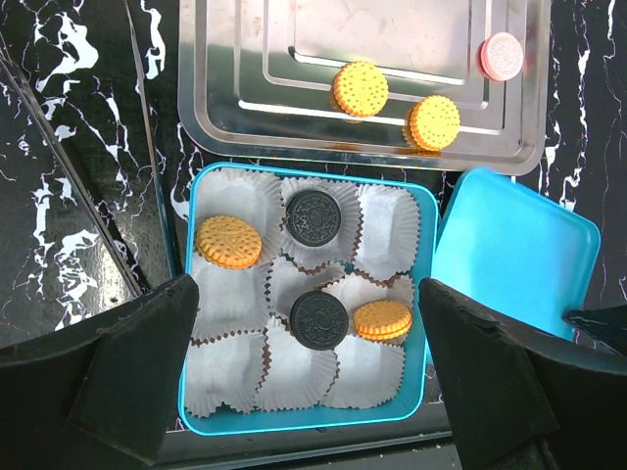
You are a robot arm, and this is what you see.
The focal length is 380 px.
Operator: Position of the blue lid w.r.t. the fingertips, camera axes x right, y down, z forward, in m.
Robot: (0.204, -0.008, 0.239)
